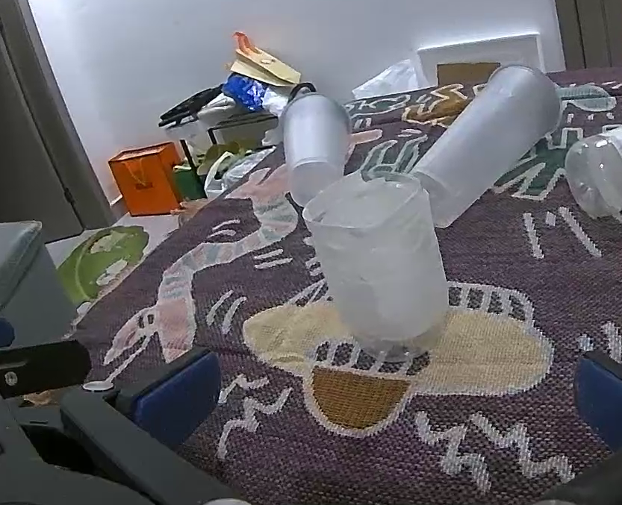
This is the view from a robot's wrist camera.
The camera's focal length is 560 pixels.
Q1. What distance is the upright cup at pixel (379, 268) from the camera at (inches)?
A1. 11.6 in

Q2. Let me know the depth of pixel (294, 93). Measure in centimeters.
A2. 210.0 cm

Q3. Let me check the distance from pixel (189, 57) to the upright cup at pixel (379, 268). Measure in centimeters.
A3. 237.1 cm

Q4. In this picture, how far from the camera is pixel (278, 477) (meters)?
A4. 0.291 m

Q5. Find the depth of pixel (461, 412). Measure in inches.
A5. 11.3 in

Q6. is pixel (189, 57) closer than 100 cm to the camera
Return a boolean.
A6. False

